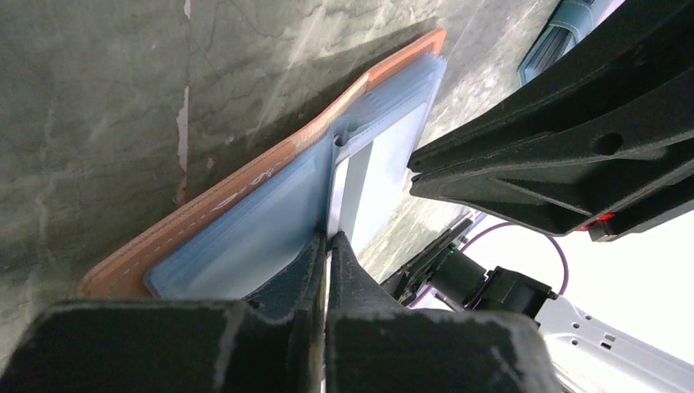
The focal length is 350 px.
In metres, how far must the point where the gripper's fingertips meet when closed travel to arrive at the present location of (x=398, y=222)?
0.142

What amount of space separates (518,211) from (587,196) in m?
0.030

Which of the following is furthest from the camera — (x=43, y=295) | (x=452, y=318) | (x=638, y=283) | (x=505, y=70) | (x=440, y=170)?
(x=638, y=283)

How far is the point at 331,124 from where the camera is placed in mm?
121

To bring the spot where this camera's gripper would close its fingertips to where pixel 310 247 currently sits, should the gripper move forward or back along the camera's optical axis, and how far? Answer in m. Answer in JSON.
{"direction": "back", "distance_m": 0.028}

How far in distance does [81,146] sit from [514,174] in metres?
0.153

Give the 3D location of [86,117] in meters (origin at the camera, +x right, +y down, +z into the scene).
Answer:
(-0.055, -0.017, 0.074)

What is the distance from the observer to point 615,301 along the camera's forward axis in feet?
2.065

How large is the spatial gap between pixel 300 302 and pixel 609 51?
143mm

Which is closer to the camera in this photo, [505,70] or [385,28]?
[385,28]

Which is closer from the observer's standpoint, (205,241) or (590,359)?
(205,241)

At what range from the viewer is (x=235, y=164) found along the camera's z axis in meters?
0.114

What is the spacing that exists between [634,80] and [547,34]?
189 millimetres

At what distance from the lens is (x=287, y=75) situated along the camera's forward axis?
11.0cm

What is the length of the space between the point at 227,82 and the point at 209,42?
0.012 meters

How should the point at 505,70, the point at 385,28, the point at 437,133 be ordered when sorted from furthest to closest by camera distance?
the point at 505,70
the point at 437,133
the point at 385,28

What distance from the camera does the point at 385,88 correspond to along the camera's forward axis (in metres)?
0.137

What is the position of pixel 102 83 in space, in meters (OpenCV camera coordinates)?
(-0.051, -0.024, 0.073)

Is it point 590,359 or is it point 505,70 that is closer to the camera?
point 505,70

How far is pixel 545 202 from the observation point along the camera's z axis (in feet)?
0.576

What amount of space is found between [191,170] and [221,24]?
1.61 inches

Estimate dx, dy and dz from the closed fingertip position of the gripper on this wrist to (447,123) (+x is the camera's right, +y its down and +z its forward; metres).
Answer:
(0.075, -0.069, 0.093)

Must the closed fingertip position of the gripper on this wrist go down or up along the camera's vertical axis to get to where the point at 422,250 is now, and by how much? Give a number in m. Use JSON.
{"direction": "down", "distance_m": 0.044}

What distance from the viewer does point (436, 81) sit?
0.150 metres

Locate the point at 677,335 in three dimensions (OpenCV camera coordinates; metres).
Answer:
(0.553, 0.228, 0.585)

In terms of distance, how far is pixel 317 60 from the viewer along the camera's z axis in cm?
11.6

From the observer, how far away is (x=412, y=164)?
177 mm
